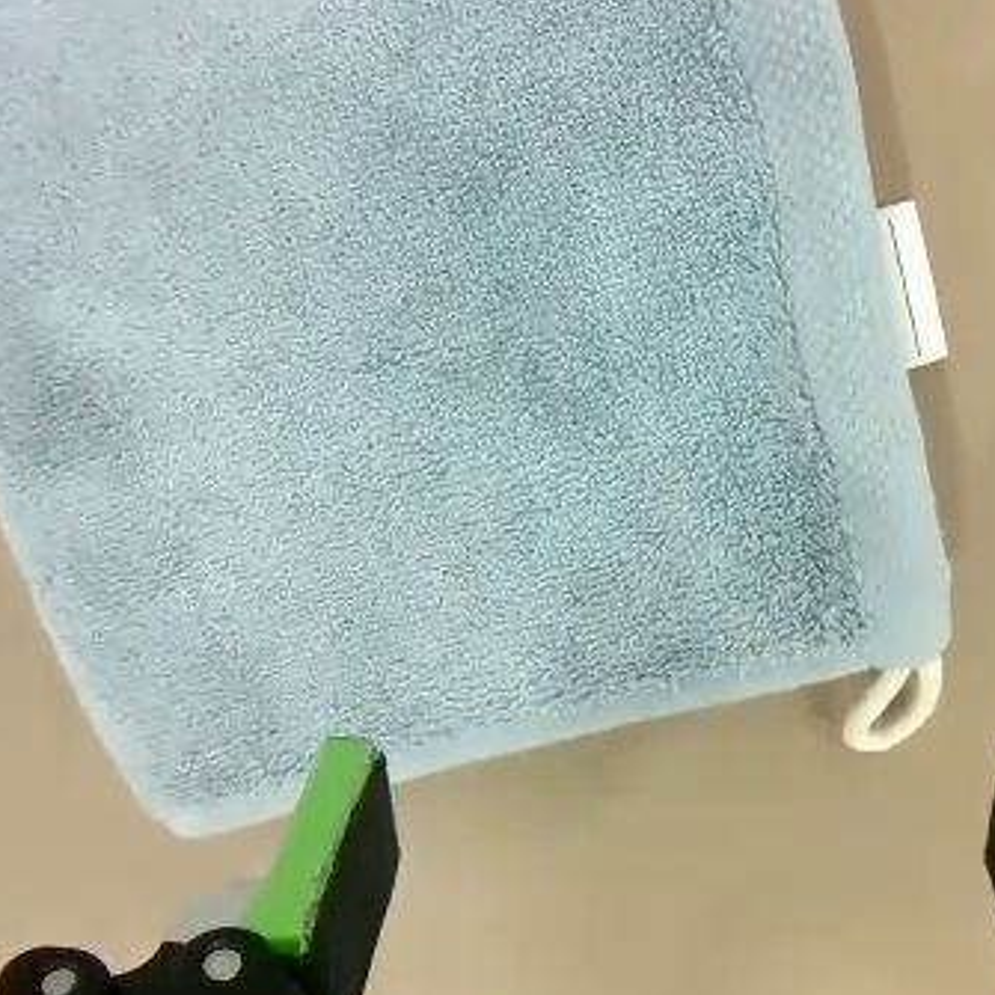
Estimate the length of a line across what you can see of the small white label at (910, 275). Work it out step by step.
Actual size ~ 3.0 cm
Opposite edges: (896, 206), (928, 361)
Size in pixels = sqrt((928 - 896)**2 + (361 - 206)**2) = 158 px
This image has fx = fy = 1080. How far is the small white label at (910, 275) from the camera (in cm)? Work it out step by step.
Depth = focal length * actual size / size in pixels = 1080 * 3.0 / 158 = 20.5 cm
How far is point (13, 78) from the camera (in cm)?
17.1
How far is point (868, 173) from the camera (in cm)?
18.5
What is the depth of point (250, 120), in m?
0.178
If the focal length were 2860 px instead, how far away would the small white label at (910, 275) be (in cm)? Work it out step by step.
Depth = focal length * actual size / size in pixels = 2860 * 3.0 / 158 = 54.3 cm
